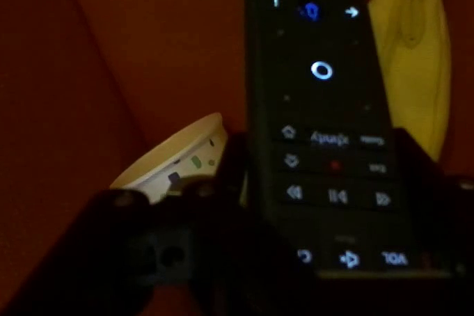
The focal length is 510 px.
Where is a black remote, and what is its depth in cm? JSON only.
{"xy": [328, 194], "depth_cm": 13.5}
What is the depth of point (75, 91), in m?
0.353
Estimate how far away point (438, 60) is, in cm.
29.1
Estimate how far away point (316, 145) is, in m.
0.143
